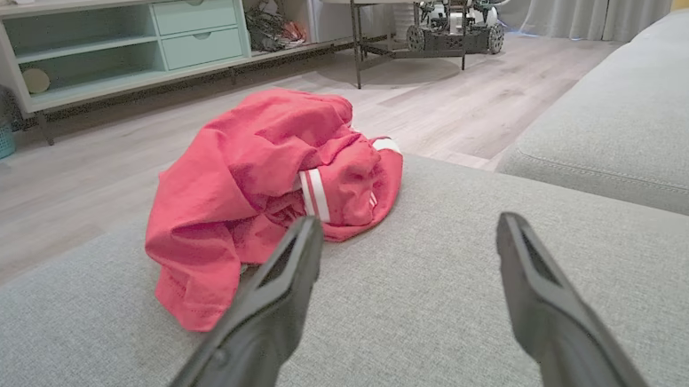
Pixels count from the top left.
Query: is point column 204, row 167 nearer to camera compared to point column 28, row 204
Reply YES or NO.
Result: YES
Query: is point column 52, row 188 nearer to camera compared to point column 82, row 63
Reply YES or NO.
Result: YES
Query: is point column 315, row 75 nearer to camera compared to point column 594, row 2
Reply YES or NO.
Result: YES
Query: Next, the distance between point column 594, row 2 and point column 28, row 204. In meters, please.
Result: 3.65
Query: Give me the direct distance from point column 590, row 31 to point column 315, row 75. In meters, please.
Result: 2.27
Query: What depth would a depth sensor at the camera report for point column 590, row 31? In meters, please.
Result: 3.22
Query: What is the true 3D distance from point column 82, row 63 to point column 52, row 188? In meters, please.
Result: 0.92
